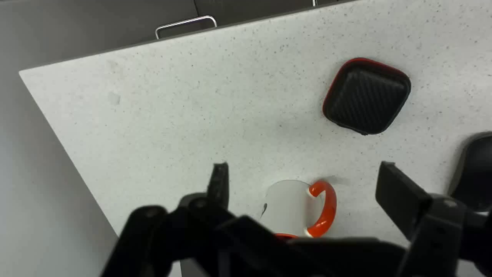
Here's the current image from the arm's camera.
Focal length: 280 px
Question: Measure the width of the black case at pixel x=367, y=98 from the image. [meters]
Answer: 0.072 m.

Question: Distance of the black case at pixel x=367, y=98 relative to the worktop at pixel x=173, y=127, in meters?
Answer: 0.254 m.

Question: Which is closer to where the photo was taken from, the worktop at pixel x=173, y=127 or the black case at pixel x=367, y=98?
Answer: The black case.

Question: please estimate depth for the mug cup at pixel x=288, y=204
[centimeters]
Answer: 35.6 cm.

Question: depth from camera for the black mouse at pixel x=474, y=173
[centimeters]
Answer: 31.5 cm.

